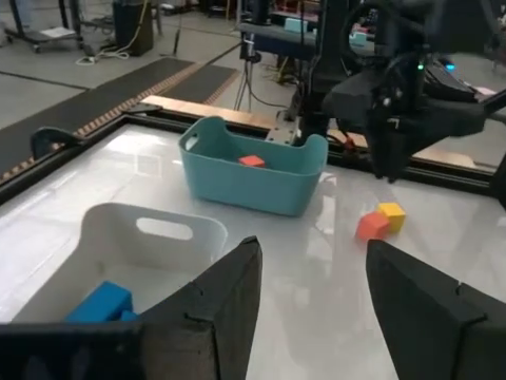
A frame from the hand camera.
**How far should I advance the hand so its fingertips are level with the blue block at (102, 307)?**
about 15.0 centimetres

**What two moves in the plane at right angles to the fingers would put the TCP in line with the blue block at (102, 307)?**
17.2 centimetres left and 14.2 centimetres down

**Which one is the hand closer to, the yellow block at (390, 210) or the blue bin at (273, 189)?**
the blue bin

**Along the gripper's axis, how far is the red block at (373, 223) ahead of the jaws?**
about 33.5 centimetres

**how far left-right is the red block at (373, 223) relative to the hand**
11.2 centimetres right

